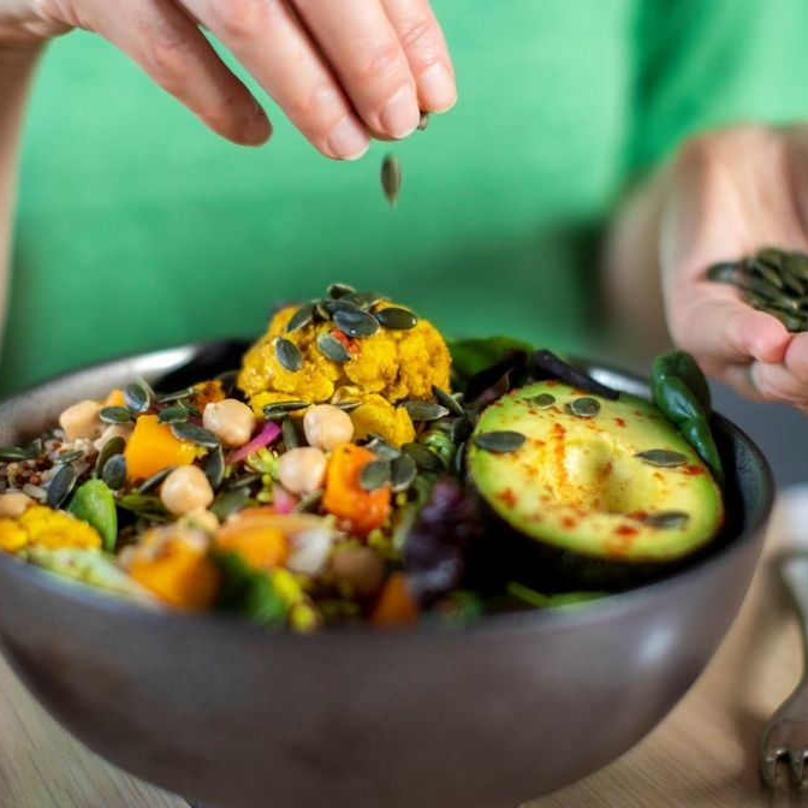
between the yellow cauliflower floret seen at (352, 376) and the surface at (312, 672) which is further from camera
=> yellow cauliflower floret seen at (352, 376)
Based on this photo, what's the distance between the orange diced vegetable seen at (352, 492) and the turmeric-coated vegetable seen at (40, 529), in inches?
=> 2.8
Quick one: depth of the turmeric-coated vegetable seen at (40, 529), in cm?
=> 43.5
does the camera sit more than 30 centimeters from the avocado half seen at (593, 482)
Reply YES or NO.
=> YES
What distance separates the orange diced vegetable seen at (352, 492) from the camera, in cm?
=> 44.4
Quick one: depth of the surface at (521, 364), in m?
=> 0.502
